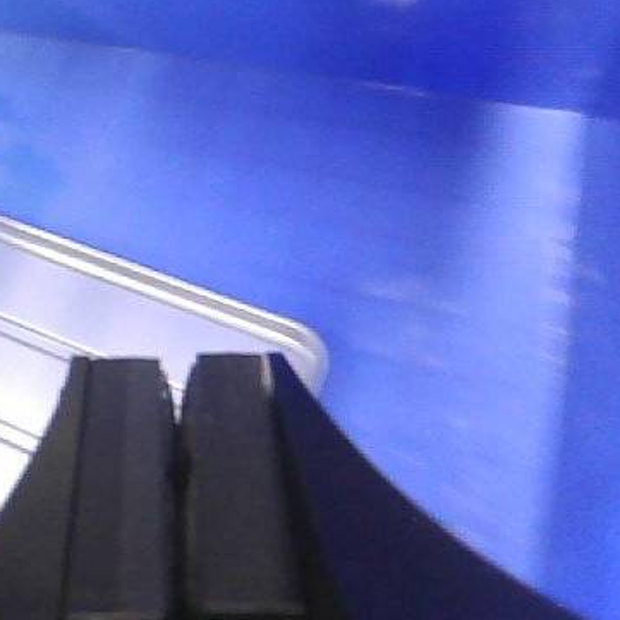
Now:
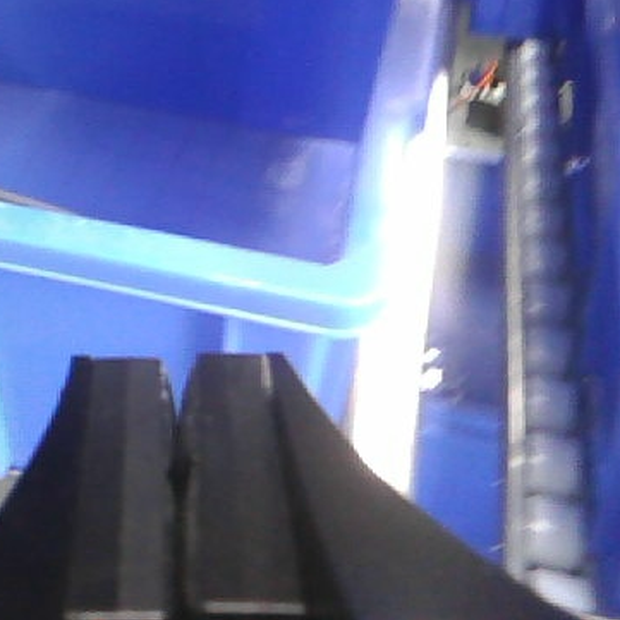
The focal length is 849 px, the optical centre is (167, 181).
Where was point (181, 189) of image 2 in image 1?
[328, 225]
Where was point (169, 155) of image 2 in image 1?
[306, 163]
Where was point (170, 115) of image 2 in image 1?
[303, 93]
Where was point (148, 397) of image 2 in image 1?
on the gripper
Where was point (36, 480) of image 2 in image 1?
on the gripper
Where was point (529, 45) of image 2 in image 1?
out of view
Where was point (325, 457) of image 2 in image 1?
on the gripper
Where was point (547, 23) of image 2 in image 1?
out of view
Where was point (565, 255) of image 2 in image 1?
out of view
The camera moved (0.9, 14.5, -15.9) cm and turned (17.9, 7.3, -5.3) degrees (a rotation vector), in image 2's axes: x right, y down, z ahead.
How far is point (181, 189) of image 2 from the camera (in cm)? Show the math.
In image 1: (328, 225)
Lens distortion: small
With the camera's turn undone = (328, 225) rotated by (-17.9, -7.3, 5.3) degrees = (207, 512)
Parallax in y = 512 - 189 = 323 px
Pixels from centre = 512 - 181 = 331 px
Depth = (focal length × move down - pixels from centre × move ahead) / parallax = (849 × 14.5 - 331 × (-15.9)) / 323 = (12310.5 - (-5262.9)) / 323 = 17573.4 / 323 = 54.4 cm
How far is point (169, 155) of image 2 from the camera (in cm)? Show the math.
In image 1: (306, 163)
Lens distortion: small
With the camera's turn undone = (306, 163) rotated by (-17.9, -7.3, 5.3) degrees = (188, 442)
Parallax in y = 442 - 155 = 287 px
Pixels from centre = 442 - 181 = 261 px
Depth = (focal length × move down - pixels from centre × move ahead) / parallax = (849 × 14.5 - 261 × (-15.9)) / 287 = (12310.5 - (-4149.9)) / 287 = 16460.4 / 287 = 57.4 cm
